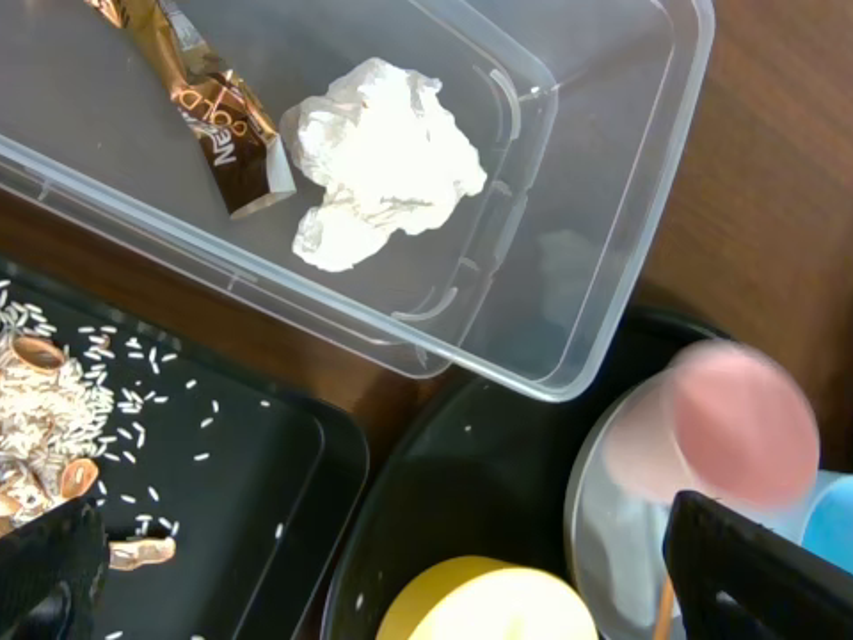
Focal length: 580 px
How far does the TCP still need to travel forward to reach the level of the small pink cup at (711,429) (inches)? 6.4 in.
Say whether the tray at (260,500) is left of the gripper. Yes.
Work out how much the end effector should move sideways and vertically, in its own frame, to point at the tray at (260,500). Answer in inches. Left 2.4 in / down 5.0 in.
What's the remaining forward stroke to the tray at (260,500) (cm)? 14.0 cm.
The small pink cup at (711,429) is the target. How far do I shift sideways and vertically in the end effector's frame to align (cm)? Right 16.1 cm / down 10.2 cm.
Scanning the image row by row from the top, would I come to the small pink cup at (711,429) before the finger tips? Yes.
